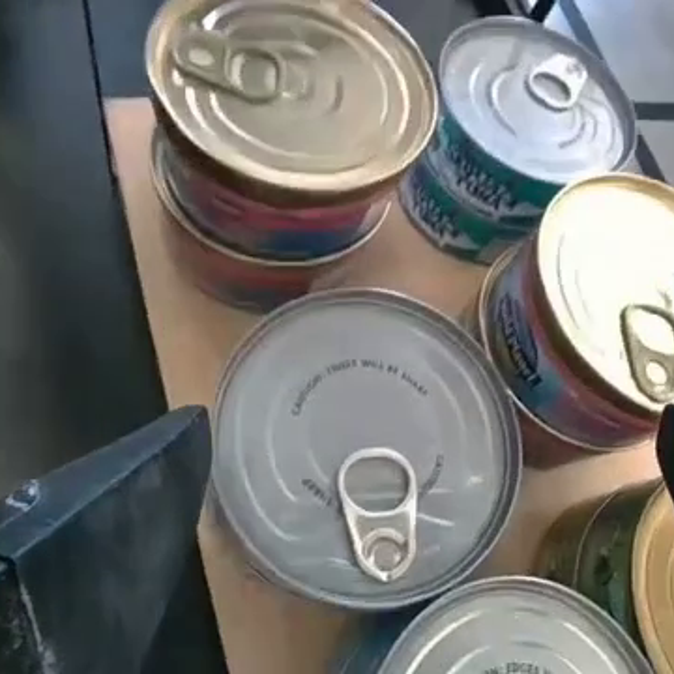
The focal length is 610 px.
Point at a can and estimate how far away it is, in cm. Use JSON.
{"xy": [367, 437], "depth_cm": 16.9}
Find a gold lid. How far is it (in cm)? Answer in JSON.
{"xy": [650, 279], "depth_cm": 19.5}
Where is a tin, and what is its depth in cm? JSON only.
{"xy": [616, 553], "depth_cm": 18.4}
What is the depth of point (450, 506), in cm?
16.9
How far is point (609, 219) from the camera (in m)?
0.202
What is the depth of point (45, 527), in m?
0.064
